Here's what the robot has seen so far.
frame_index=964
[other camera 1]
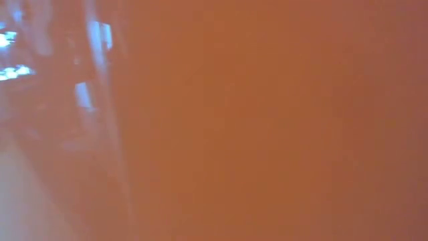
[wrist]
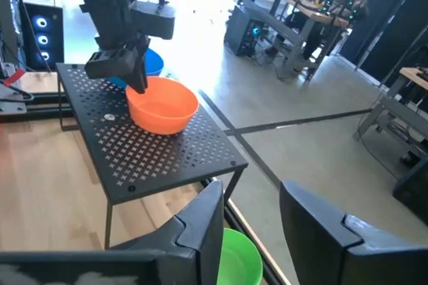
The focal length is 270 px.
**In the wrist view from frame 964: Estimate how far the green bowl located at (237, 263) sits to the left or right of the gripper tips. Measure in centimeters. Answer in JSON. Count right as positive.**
{"right_cm": -0.1}

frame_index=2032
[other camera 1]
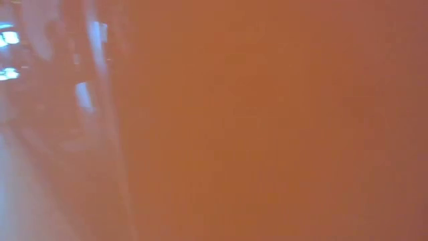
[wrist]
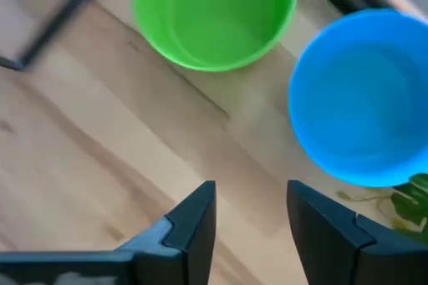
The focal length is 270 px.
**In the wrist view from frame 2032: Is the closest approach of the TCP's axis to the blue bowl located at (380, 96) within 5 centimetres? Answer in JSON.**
{"value": false}

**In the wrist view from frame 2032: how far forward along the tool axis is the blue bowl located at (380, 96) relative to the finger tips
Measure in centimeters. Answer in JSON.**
{"value_cm": 12.9}

